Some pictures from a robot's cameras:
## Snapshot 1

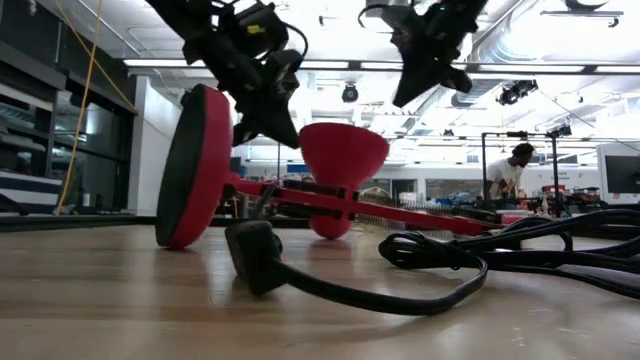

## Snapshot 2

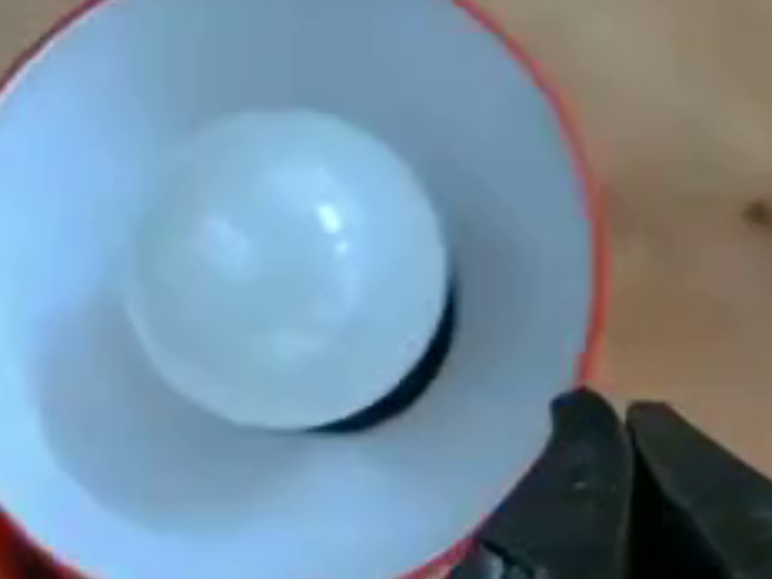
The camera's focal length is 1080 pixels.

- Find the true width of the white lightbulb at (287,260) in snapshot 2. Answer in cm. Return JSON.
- {"result_cm": 5.7}
